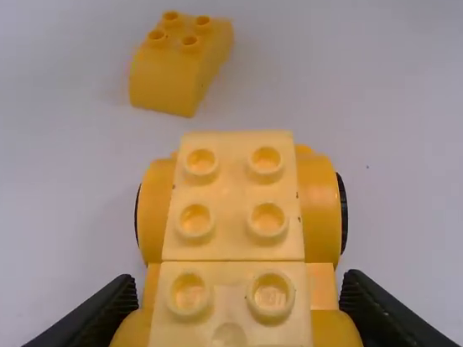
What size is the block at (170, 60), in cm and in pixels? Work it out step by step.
True size ≈ 4.0 cm
Endpoints: (136, 54), (217, 70)
Apparent size = √((217 − 136)² + (70 − 54)²) = 83 px
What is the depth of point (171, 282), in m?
0.068
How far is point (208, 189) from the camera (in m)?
0.080
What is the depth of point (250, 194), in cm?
7.9
